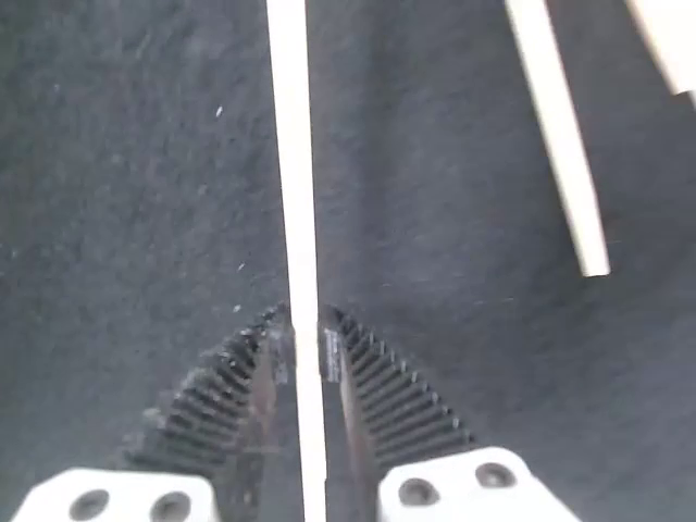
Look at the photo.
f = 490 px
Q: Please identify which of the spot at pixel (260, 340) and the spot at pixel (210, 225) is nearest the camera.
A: the spot at pixel (260, 340)
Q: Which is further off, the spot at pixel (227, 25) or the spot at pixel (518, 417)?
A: the spot at pixel (518, 417)
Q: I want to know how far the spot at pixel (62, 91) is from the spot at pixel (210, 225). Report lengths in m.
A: 0.050 meters
